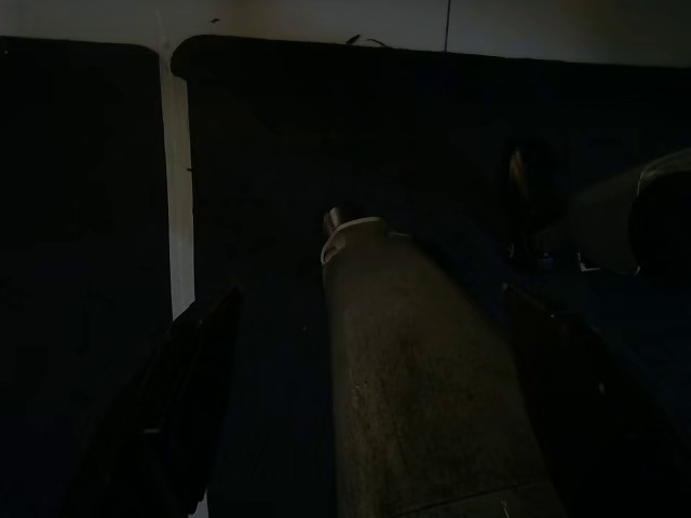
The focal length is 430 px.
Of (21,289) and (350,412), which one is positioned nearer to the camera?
(350,412)

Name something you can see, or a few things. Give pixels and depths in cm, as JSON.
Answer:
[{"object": "dark cylinder", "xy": [416, 378], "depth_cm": 10.8}]

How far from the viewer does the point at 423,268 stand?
0.546 feet

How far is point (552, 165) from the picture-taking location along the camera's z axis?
56.6cm

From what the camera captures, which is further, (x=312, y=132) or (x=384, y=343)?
(x=312, y=132)

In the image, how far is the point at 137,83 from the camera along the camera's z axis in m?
0.529

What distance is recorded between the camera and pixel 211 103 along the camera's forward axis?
543 mm

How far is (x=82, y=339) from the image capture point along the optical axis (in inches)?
21.78

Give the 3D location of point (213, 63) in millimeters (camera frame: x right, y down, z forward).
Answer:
(-166, -247, 537)

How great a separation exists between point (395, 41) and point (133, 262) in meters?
0.439

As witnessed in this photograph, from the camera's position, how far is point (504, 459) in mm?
87

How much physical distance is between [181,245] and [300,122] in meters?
0.220

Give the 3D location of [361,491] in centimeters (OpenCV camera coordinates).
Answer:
(0.3, 5.0, 9.2)

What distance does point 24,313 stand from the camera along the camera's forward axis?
54.6 cm

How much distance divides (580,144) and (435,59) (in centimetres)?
21.9

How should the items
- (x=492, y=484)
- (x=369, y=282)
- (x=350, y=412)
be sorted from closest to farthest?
(x=492, y=484), (x=350, y=412), (x=369, y=282)

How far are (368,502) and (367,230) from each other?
0.201 m

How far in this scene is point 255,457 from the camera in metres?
0.576
